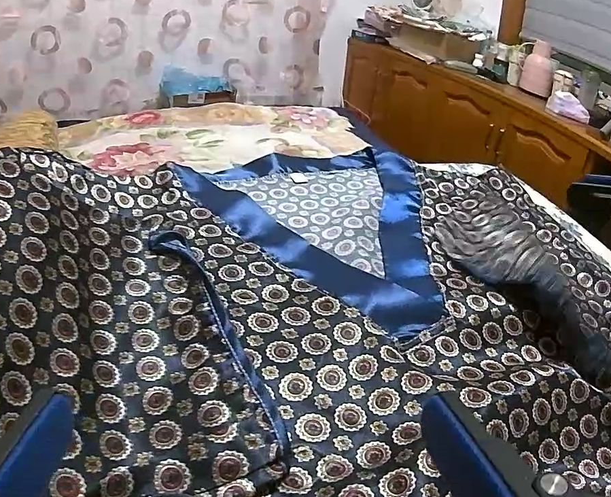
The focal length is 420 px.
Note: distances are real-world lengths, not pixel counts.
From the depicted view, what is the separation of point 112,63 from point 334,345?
1987 mm

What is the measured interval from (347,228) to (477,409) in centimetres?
17.7

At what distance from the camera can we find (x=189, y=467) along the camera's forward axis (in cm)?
14.8

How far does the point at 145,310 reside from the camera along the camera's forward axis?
22.2cm

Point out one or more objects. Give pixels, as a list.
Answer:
- blue V-neck band (306, 258)

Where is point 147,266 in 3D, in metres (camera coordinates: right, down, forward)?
(-0.099, 0.011, 0.252)

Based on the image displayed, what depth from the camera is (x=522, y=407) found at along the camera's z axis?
18.6 cm

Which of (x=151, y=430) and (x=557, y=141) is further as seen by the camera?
(x=557, y=141)

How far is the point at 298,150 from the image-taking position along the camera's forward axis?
121.1 centimetres

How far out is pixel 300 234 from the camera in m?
0.31

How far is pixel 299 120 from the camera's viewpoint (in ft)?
4.71

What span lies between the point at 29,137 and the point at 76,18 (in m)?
1.79

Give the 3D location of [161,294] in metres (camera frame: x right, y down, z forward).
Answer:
(-0.084, 0.027, 0.235)

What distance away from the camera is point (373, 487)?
0.15 meters

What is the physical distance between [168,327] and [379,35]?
2.15 meters

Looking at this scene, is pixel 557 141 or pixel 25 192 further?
pixel 557 141

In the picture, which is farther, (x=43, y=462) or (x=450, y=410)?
(x=450, y=410)

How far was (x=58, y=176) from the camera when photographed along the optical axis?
250 mm
